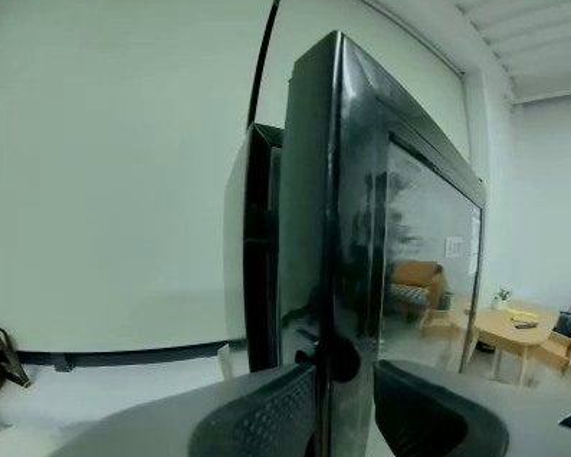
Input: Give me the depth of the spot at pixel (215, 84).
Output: 82 cm
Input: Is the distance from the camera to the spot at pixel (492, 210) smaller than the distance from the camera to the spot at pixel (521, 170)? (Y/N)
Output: Y
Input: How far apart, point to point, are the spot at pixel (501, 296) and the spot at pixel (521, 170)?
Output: 178 cm
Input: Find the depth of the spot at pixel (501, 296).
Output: 99 cm
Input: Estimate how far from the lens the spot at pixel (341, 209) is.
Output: 10 cm
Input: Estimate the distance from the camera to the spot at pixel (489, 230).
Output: 125 cm
